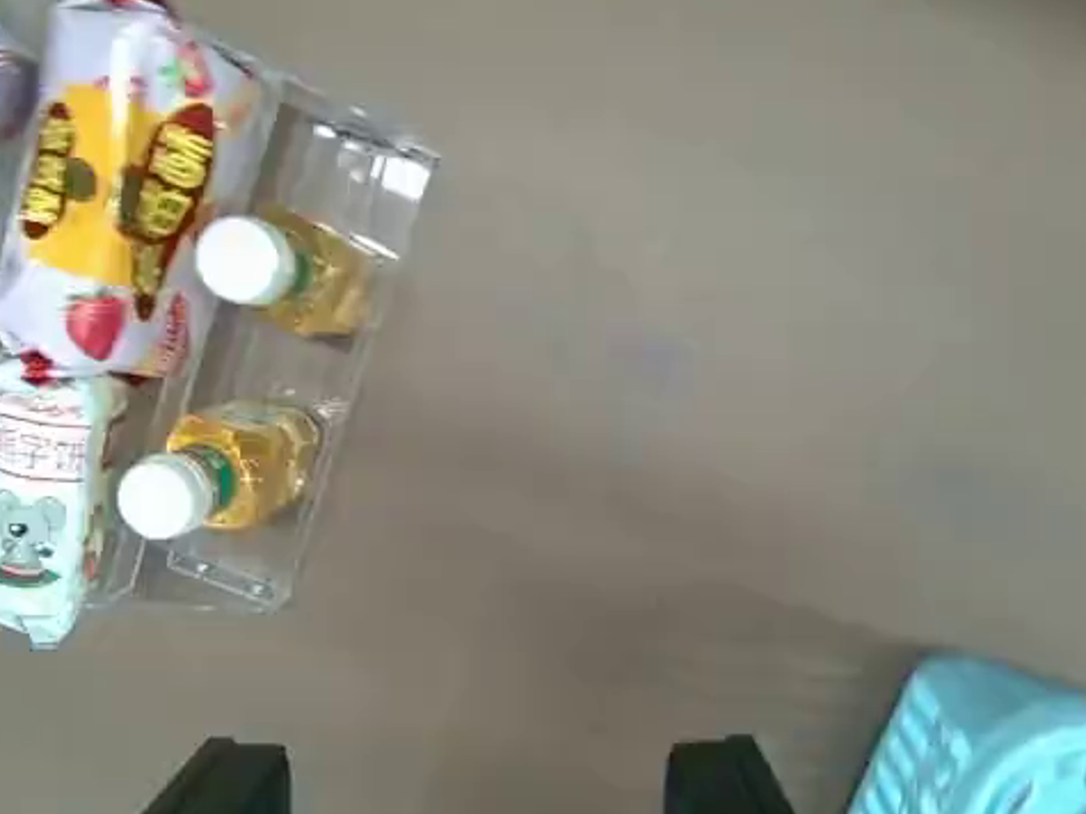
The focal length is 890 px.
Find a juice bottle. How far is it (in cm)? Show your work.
Location: (236, 467)
Opposite edges: (212, 409), (227, 529)
Apparent size = √((227 - 212)² + (529 - 409)²) = 121 px
True size ≈ 7.0 cm
Depth = focal length × true size / apparent size = 890 × 7.0 / 121 = 51.5 cm
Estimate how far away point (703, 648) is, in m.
0.592
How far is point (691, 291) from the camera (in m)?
0.554
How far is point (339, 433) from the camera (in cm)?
58.1
